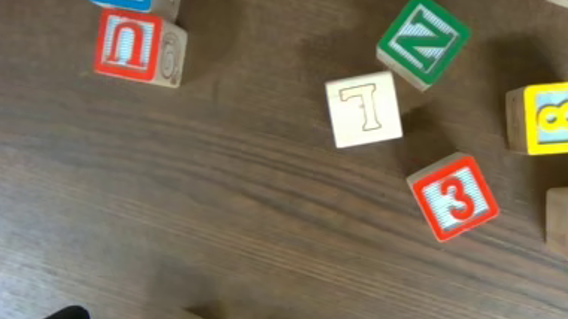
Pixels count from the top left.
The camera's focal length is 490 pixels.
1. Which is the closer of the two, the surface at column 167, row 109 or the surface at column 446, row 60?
The surface at column 446, row 60
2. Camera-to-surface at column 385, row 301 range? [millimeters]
245 mm
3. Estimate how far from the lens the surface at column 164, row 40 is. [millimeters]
231 mm
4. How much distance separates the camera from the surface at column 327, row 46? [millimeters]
243 mm
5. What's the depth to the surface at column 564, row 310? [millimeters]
229 mm
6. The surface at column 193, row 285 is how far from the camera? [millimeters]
263 mm
